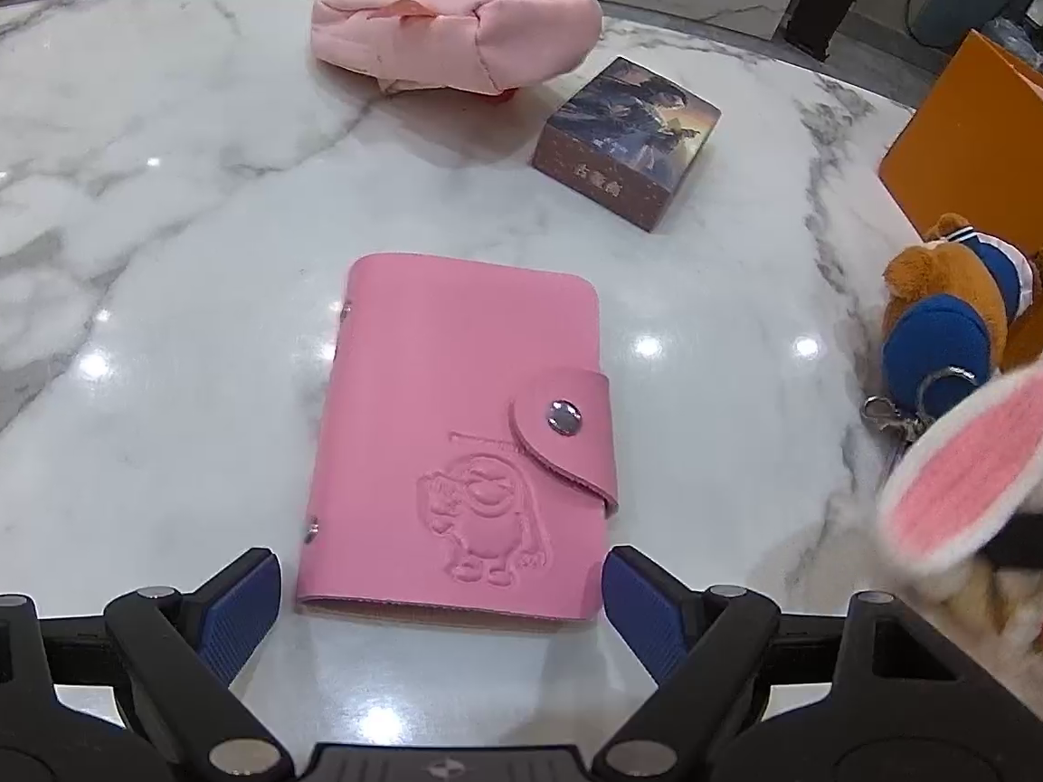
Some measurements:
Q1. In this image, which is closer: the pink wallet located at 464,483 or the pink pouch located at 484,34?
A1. the pink wallet

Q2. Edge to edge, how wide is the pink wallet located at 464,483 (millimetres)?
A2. 76 mm

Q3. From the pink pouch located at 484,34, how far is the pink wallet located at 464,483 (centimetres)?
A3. 15.2 cm

